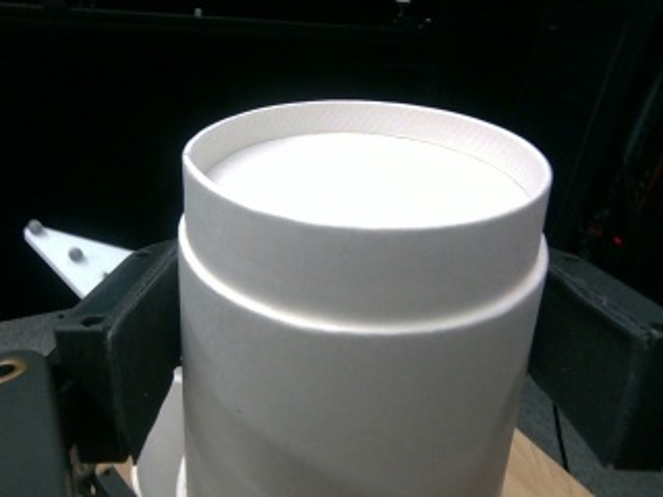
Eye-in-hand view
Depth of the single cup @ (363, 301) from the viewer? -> The single cup @ (363, 301) sits about 58 millimeters away.
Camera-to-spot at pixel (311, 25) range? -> Its depth is about 1225 millimeters.
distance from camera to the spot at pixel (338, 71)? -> That's 1322 millimeters.
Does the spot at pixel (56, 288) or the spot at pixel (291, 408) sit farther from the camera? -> I think the spot at pixel (56, 288).
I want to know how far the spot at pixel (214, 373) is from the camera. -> Around 69 millimeters.
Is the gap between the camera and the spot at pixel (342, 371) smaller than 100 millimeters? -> yes
